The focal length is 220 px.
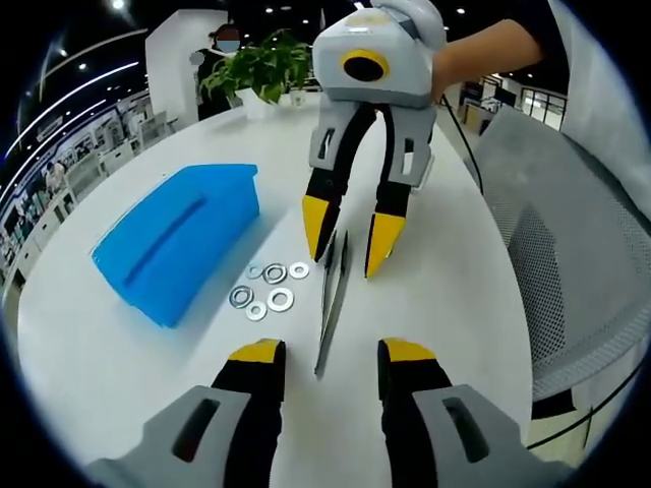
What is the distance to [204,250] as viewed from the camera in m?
0.152

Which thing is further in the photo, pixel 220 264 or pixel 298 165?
pixel 298 165

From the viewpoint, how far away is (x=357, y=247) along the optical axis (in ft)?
0.597

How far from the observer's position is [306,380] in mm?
105

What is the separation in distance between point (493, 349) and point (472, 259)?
0.289 ft

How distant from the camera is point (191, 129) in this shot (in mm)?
735

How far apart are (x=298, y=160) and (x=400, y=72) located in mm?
258

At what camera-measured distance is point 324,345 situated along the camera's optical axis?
0.401ft

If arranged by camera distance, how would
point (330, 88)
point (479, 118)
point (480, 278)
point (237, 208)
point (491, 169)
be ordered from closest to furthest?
point (330, 88)
point (480, 278)
point (237, 208)
point (491, 169)
point (479, 118)

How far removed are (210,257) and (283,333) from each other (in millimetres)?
90

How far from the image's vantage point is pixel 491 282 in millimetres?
148

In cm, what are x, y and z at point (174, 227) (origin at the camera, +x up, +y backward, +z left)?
(2.0, -20.5, 18.4)

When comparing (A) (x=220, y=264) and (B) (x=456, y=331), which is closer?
(B) (x=456, y=331)

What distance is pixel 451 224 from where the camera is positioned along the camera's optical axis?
0.672 feet

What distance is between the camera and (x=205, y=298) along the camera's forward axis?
0.474ft

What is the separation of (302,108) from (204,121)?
552 millimetres

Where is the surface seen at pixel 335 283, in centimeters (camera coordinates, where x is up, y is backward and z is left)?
(-2.8, -15.6, -0.4)

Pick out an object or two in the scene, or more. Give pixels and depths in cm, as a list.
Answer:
- plant (259, 66): 46.3 cm
